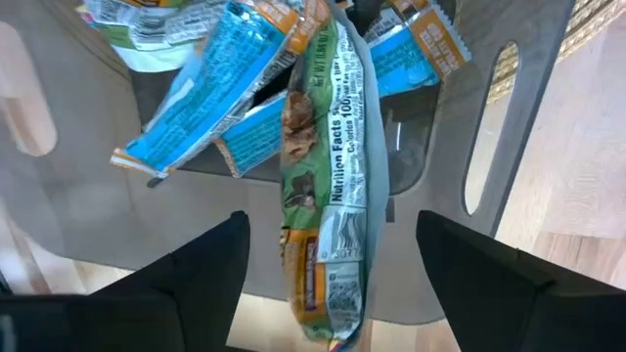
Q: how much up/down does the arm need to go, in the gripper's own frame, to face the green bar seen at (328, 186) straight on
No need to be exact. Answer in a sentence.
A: In gripper coordinates, the vertical delta from the gripper's pointing axis to the green bar seen at (328, 186) is 15 millimeters up.
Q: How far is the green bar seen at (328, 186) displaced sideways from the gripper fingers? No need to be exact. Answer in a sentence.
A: The left/right displacement of the green bar seen at (328, 186) relative to the tool tip is 5 millimeters to the left.
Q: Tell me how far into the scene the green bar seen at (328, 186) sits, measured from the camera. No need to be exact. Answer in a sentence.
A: The distance between the camera and the green bar seen at (328, 186) comes out to 105 millimeters.
